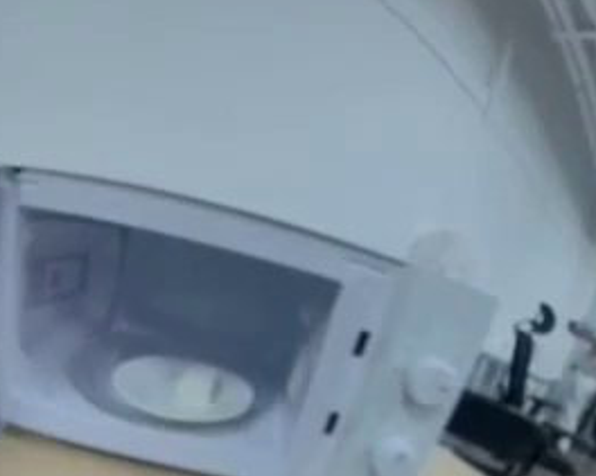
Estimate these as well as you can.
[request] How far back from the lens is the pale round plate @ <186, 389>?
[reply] 31.0 centimetres.
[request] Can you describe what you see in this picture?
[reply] I see a tilted, blurry view of an open white microwave with a pale round plate inside, standing on a light tan surface against a pale wall, with some dark equipment off to the right.
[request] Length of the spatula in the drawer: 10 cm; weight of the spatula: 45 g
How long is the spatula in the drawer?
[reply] The spatula in the drawer is 10 cm long.
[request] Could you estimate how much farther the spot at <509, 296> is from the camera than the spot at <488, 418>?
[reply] 160.8 centimetres.
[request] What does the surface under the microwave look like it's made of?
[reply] It looks like light-coloured wood or a wood-like laminate.
